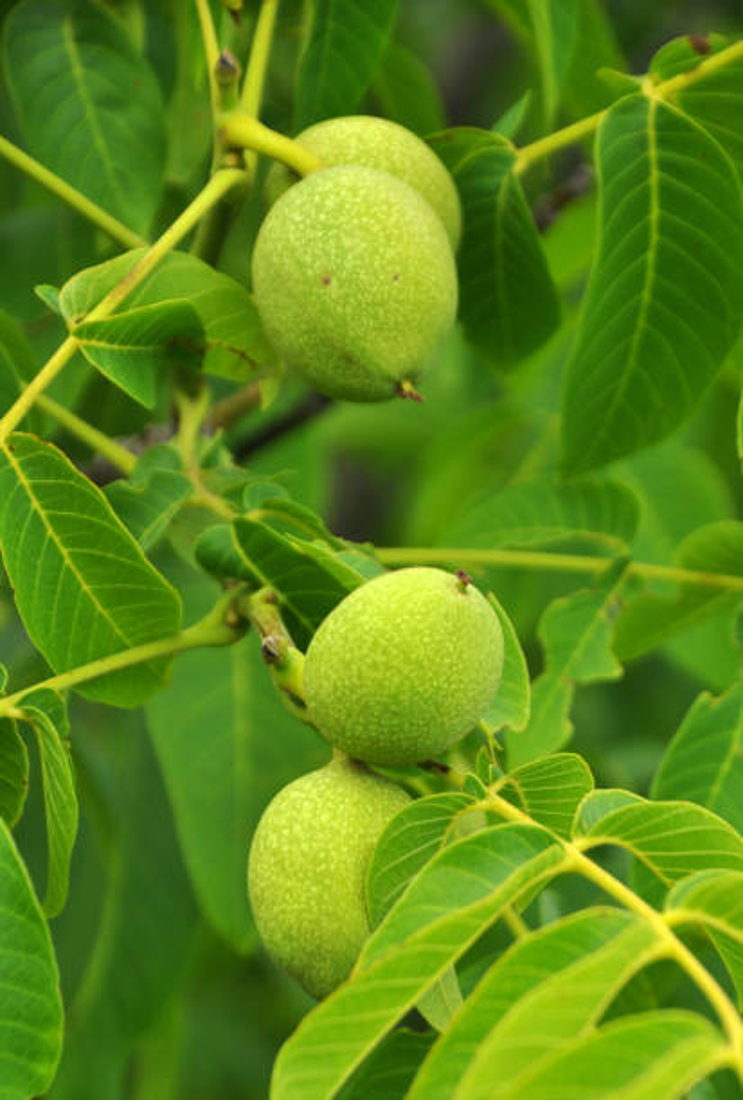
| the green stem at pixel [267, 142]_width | 0.006 m |
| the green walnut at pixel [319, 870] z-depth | 0.463 m |
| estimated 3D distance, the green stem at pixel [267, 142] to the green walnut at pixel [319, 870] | 0.175 m |
